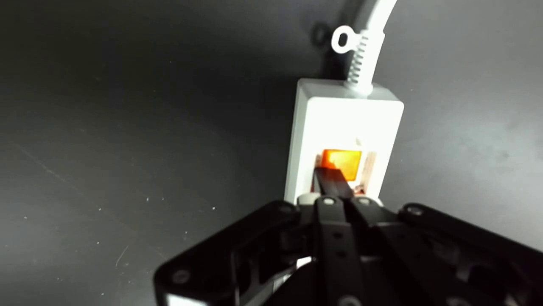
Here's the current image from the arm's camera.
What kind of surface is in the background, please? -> A dark, lightly scratched surface
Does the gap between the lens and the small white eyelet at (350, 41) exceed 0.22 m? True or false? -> false
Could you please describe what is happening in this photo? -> A black mechanical gripper reaches in from the bottom edge, partly covering a white device that looks like a power strip. The device has a glowing orange switch, and a white cord with a ribbed sleeve and a small loop comes out of its far end.
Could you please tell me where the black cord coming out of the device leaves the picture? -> The cord is white, and it leaves at the top edge
